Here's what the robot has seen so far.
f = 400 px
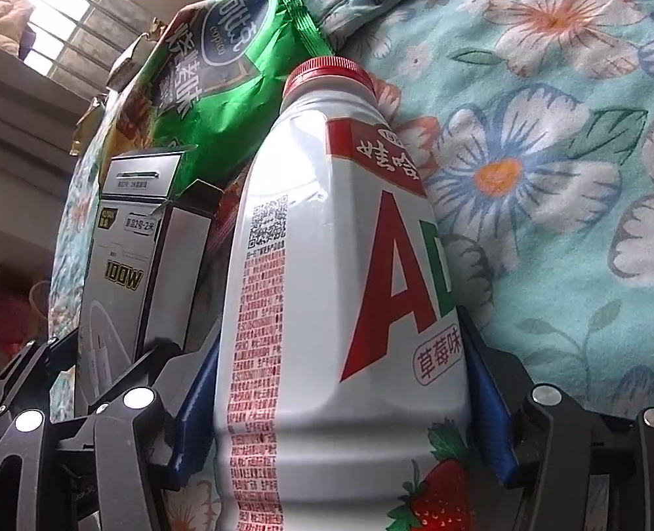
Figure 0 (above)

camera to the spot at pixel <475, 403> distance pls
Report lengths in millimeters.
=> 88 millimeters
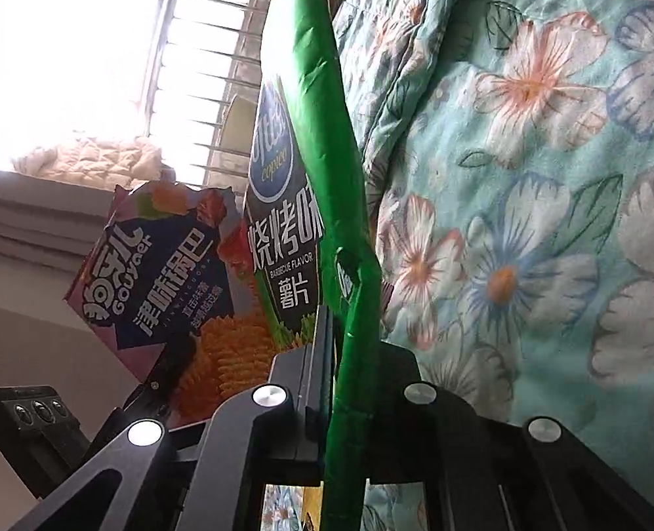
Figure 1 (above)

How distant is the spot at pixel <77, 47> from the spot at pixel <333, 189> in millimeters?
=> 2694 millimeters
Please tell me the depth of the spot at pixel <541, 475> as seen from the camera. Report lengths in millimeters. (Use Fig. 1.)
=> 60 millimeters
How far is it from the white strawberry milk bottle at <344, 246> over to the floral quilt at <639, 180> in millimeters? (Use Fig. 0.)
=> 90 millimeters
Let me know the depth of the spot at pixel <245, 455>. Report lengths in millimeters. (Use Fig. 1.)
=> 69 millimeters
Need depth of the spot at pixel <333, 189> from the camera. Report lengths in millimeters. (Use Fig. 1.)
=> 100 millimeters
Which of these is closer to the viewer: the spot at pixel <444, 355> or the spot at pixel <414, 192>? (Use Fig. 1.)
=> the spot at pixel <444, 355>
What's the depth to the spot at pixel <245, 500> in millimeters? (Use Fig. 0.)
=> 73 millimeters
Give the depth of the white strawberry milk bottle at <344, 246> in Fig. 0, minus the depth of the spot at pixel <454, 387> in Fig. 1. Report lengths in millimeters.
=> -66 millimeters
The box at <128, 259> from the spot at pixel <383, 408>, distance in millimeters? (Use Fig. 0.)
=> 160 millimeters
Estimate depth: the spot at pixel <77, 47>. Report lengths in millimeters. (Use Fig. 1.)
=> 1872 millimeters
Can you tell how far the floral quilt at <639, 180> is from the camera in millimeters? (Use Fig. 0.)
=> 90 millimeters
